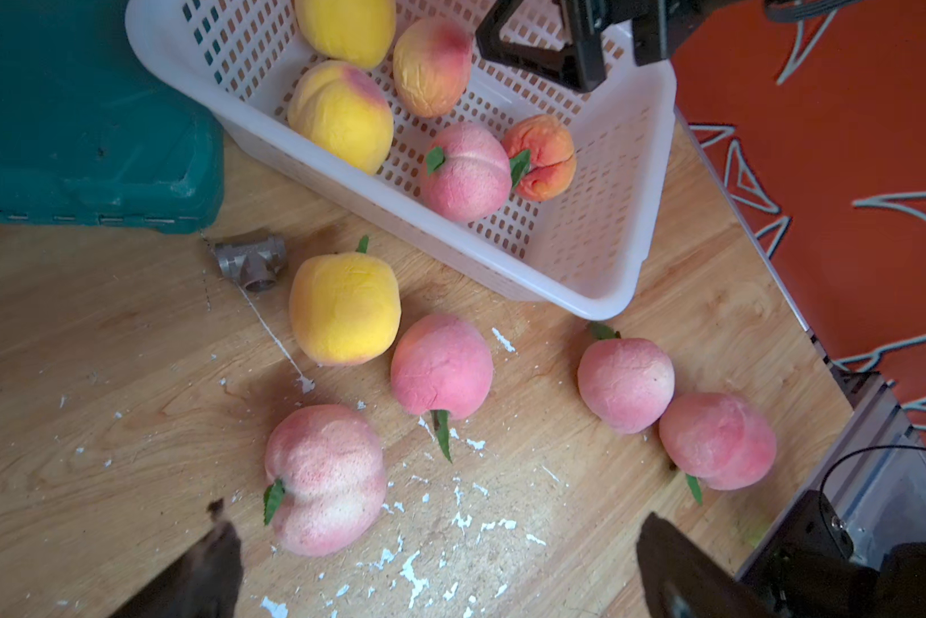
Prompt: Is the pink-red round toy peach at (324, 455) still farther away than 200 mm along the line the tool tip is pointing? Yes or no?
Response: No

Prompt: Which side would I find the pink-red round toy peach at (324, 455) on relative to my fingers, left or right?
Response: For the pink-red round toy peach at (324, 455), it's left.

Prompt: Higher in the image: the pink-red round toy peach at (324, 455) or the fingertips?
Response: The pink-red round toy peach at (324, 455) is higher in the image.

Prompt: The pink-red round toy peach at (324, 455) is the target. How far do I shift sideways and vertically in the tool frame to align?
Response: The sideways and vertical offset from the gripper's axis to the pink-red round toy peach at (324, 455) is 57 mm to the left and 70 mm down.

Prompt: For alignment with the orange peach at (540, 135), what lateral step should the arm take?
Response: It's 96 mm to the right.

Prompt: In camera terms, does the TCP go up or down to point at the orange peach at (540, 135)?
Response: Head up to aim at the orange peach at (540, 135).

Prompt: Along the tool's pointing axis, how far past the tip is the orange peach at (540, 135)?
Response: 291 mm along the approach axis.

